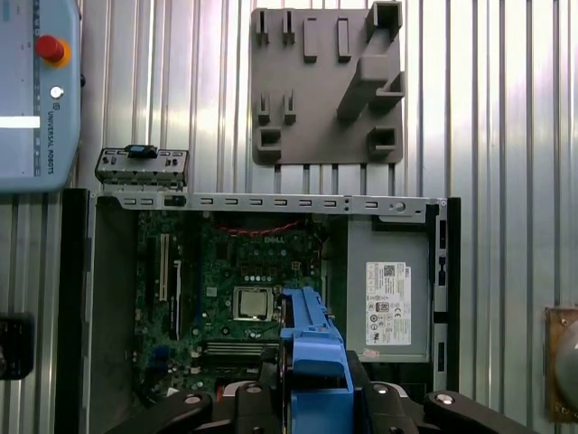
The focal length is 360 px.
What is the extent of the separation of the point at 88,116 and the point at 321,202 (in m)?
0.372

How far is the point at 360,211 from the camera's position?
32.1cm

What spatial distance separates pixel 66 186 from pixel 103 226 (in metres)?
0.176

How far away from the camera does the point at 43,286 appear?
480 millimetres

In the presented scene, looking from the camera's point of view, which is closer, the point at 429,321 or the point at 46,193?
the point at 429,321

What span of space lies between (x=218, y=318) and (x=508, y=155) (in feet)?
1.528

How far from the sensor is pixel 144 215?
0.468 m

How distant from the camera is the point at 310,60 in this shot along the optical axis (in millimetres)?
485

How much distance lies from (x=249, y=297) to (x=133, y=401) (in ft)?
0.688

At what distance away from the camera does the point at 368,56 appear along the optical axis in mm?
355

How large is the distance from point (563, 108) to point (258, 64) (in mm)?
442

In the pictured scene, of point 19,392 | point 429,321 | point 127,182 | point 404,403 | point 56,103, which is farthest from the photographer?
point 19,392

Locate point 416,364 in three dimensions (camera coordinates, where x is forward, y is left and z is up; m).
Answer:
(0.340, -0.122, -0.137)

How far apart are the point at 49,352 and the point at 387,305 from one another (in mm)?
453

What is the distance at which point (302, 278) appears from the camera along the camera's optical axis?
471 mm

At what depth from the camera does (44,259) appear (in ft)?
1.577

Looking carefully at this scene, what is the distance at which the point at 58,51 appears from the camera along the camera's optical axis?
43.2 cm

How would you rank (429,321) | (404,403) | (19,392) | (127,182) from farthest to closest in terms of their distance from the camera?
(19,392), (127,182), (429,321), (404,403)

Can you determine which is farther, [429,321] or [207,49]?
[207,49]

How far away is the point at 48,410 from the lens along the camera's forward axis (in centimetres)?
47.7

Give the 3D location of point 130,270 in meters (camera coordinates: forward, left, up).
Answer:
(0.444, 0.198, -0.061)

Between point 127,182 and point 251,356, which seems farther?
point 251,356

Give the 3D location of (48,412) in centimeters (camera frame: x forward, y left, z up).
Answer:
(47.6, 32.5, -25.8)
